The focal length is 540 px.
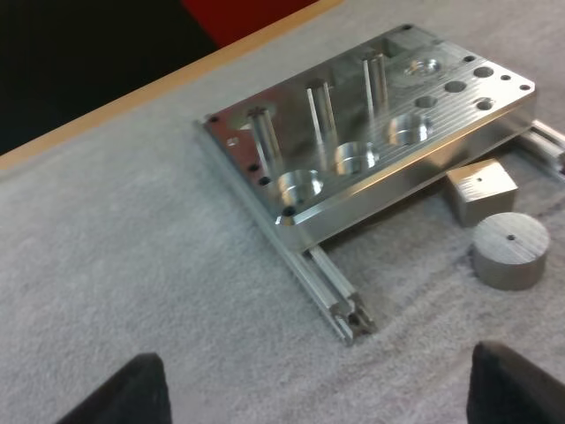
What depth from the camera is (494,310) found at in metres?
0.373

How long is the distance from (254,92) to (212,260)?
0.264 meters

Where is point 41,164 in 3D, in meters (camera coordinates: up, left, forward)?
(0.067, 0.294, 0.633)

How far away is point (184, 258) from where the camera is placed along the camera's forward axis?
0.472 m

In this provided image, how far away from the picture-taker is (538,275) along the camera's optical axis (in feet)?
1.238

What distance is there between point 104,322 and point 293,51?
427 mm

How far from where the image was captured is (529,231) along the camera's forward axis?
37.9 centimetres

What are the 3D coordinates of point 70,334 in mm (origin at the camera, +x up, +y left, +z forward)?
(-91, 180, 438)

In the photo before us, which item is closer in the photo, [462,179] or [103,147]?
[462,179]

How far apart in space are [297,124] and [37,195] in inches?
12.10

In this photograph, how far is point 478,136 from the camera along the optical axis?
1.451 feet

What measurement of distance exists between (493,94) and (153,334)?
337mm

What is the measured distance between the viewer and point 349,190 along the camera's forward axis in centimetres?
41.0

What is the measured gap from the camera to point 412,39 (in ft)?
1.779

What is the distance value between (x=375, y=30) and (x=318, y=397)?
0.501 metres

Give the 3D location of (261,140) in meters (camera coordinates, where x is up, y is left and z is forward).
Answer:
(0.067, 0.026, 0.439)

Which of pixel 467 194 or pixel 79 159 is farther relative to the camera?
pixel 79 159

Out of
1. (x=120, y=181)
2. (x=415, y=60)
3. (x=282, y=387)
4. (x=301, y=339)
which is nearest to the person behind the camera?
(x=282, y=387)

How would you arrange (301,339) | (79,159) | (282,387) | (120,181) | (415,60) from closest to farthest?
(282,387)
(301,339)
(415,60)
(120,181)
(79,159)

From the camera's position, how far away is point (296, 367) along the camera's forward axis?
374 millimetres

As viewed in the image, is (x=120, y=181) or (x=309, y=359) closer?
(x=309, y=359)

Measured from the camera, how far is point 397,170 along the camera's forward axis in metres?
0.419

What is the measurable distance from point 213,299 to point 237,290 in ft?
0.069
